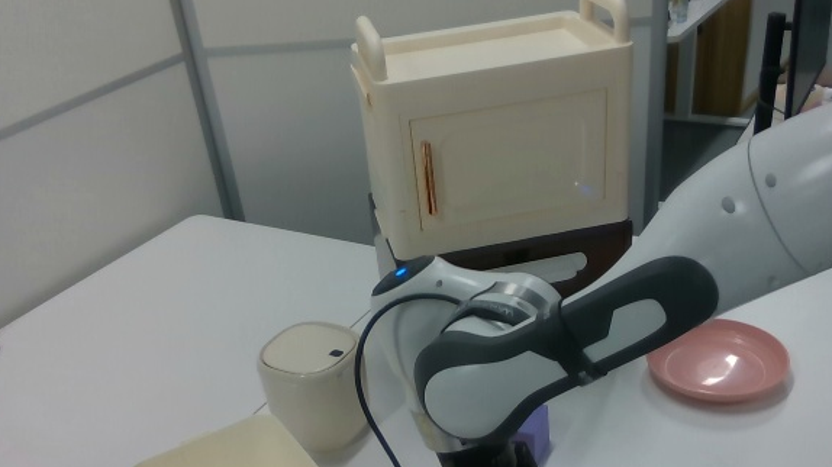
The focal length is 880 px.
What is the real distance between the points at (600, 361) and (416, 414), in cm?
24.3
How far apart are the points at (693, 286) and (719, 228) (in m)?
0.044
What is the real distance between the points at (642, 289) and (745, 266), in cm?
7.2
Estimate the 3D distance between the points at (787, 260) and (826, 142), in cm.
8.2
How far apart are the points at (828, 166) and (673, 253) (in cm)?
11.2
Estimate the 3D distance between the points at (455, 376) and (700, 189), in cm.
22.9
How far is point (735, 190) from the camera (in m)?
0.610
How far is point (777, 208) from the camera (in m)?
0.593
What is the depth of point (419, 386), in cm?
71.7
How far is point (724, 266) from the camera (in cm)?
61.5
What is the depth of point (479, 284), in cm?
77.6
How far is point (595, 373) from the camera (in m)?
0.659
